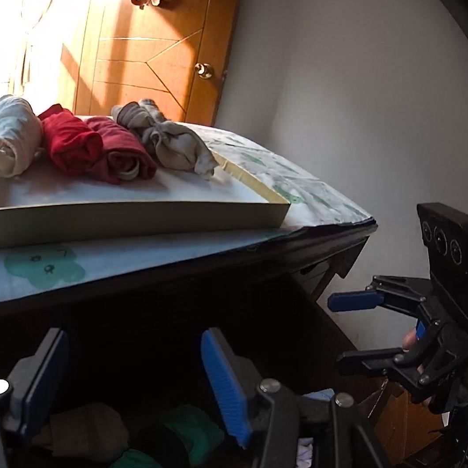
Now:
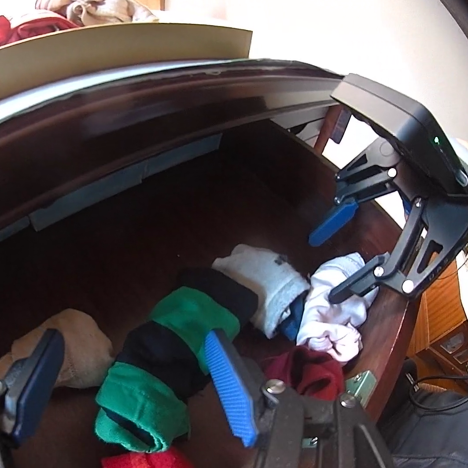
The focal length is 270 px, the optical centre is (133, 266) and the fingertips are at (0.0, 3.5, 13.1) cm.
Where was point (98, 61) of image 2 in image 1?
[169, 226]
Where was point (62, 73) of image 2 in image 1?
[140, 232]
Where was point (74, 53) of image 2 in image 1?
[154, 219]
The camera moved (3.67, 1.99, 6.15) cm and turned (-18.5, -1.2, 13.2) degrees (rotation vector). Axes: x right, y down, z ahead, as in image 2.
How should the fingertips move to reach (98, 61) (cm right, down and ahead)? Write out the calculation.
In image 1: (169, 226)
Lens distortion: too large to triangulate
Estimated depth ≈ 12.3 cm
Right of the camera ≈ -2.0 cm
Down from the camera ≈ -11.9 cm
Offset = (right, down, depth) − fingertips = (-2.0, -11.9, 12.3) − (0.0, 3.5, 13.1) = (-2.0, -15.4, -0.8) cm
Between the fingers? no
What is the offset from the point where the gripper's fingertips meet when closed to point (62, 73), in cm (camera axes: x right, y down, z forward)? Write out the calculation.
In image 1: (140, 232)
Lens distortion: too large to triangulate
Estimated depth ≈ 12.0 cm
Right of the camera ≈ -4.0 cm
Down from the camera ≈ -10.9 cm
Offset = (right, down, depth) − fingertips = (-4.0, -10.9, 12.0) − (0.0, 3.5, 13.1) = (-4.0, -14.4, -1.1) cm
Between the fingers? no
